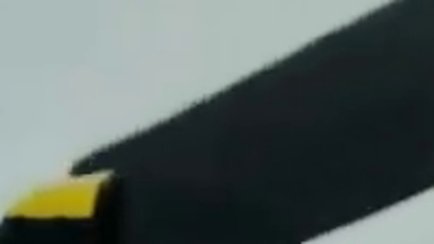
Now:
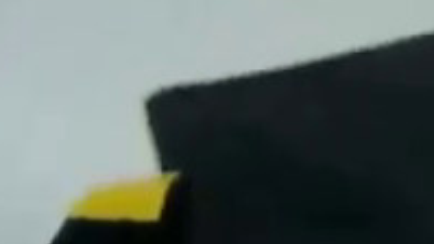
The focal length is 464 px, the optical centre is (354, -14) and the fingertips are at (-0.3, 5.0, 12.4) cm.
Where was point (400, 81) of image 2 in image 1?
[264, 111]
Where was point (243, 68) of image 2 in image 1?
[146, 122]
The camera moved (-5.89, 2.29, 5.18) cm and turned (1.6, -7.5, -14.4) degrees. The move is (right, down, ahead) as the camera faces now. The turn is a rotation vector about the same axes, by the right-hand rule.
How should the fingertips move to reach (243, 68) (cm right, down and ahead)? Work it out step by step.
In image 1: (146, 122)
Lens distortion: too large to triangulate
Depth by eye ~ 19.2 cm
Right of the camera ~ -4.7 cm
Down from the camera ~ 3.5 cm
Offset = (right, down, depth) - fingertips = (-4.7, 3.5, 19.2) - (-0.3, 5.0, 12.4) = (-4.4, -1.5, 6.8) cm
Between the fingers? no
